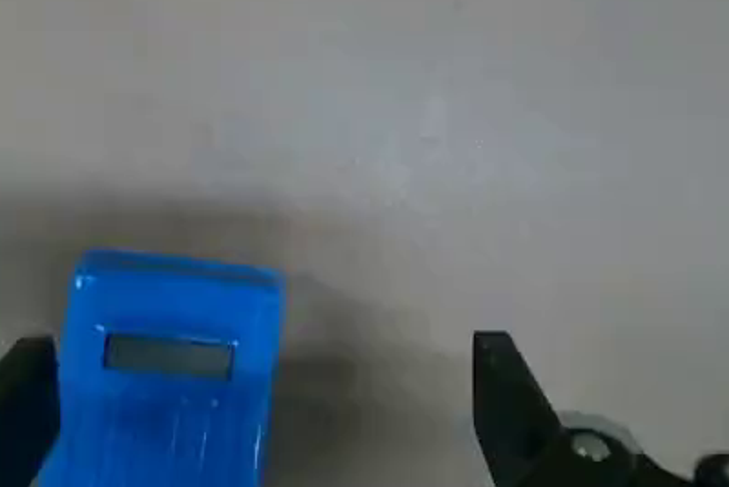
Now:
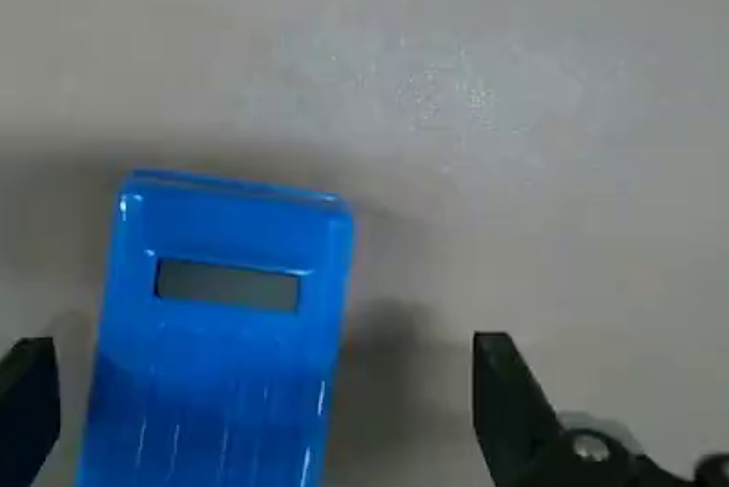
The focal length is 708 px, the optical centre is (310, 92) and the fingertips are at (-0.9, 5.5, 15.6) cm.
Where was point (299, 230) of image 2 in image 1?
[232, 305]
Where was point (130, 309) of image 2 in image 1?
[83, 372]
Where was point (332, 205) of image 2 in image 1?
[262, 280]
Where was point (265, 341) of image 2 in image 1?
[202, 397]
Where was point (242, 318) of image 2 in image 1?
[180, 382]
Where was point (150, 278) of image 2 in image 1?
[100, 350]
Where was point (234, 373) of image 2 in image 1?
[175, 423]
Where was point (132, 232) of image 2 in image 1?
[84, 308]
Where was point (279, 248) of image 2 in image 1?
[214, 321]
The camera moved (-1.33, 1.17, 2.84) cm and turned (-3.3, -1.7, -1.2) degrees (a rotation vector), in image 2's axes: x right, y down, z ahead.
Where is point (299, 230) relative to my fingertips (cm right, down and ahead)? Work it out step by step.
Same point in image 1: (232, 305)
Lens distortion: small
Corrected for the turn = (232, 305) rotated by (3.3, 1.7, 1.2) degrees = (250, 259)
Shift in x = 250 − 299 = -49 px
Pixels from centre = 250 − 310 = -60 px
Depth = (focal length × move right − pixels from centre × move ahead) ÷ shift = (708 × (-1.33) − (-60) × 2.84) ÷ (-49) = (-941.64 − (-170.4)) ÷ (-49) = -771.24 ÷ (-49) = 15.7 cm
Right of the camera = (x − centre x) × depth ÷ focal length = (299 − 310) × 15.7 ÷ 708 = -0.2 cm
Down from the camera = (y − centre y) × depth ÷ focal length = (230 − 92) × 15.7 ÷ 708 = 3.1 cm
From the fingertips = (right, down, depth) − fingertips = (-0.2, 3.1, 15.7) − (-0.9, 5.5, 15.6) = (0.7, -2.4, 0.1) cm
Would the fingertips close on that exact spot? no
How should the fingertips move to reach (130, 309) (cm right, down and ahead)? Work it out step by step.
Same point in image 1: (83, 372)
Lens distortion: small, but the parallax is too slight for a reliable depth
Depth by eye ≈ 14.5 cm
Right of the camera = (x − centre x) × depth ÷ focal length = (130 − 310) × 14.5 ÷ 708 = -3.7 cm
Down from the camera = (y − centre y) × depth ÷ focal length = (309 − 92) × 14.5 ÷ 708 = 4.4 cm
From the fingertips = (right, down, depth) − fingertips = (-3.7, 4.4, 14.5) − (-0.9, 5.5, 15.6) = (-2.8, -1.1, -1.1) cm
Would the fingertips close on that exact spot? maybe
